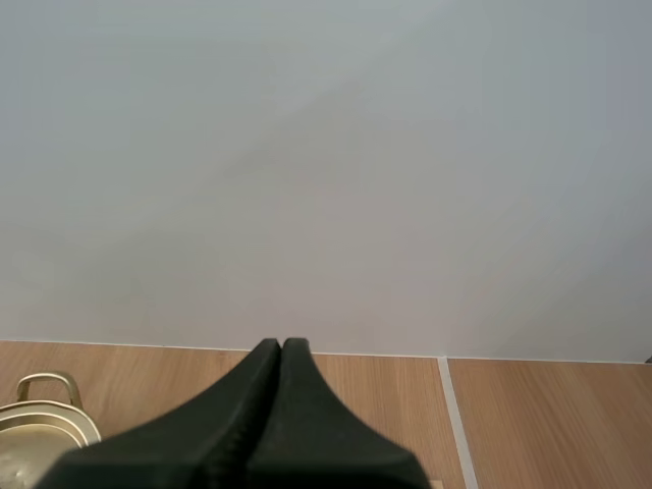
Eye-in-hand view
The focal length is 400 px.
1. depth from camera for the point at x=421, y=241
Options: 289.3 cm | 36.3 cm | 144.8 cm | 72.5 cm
36.3 cm
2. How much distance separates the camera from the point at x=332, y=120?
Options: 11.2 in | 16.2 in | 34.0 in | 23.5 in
11.2 in
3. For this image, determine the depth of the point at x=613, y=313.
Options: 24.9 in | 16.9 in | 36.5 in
16.9 in
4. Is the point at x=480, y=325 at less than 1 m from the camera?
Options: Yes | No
Yes
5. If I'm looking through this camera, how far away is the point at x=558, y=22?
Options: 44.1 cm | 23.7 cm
23.7 cm
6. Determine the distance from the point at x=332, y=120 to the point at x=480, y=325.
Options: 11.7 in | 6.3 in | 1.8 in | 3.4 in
11.7 in
